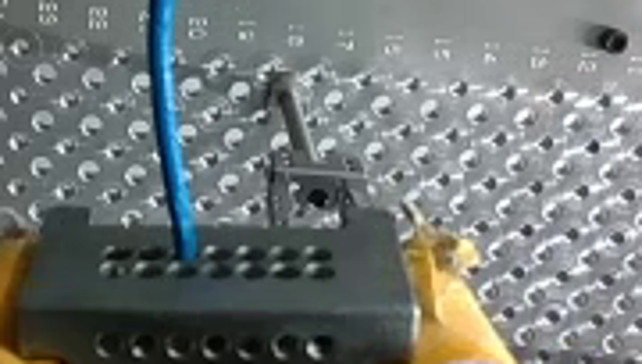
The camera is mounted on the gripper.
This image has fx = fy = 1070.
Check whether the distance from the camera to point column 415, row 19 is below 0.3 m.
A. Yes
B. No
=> B.
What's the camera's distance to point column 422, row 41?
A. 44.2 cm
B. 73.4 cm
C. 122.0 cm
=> A.
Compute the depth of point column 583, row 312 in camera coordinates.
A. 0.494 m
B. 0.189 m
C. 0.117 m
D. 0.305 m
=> A.
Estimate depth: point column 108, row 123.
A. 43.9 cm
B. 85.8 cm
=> A.
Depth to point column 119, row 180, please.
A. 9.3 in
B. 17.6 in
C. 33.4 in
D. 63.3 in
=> B.
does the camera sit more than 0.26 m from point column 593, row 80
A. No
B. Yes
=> B.
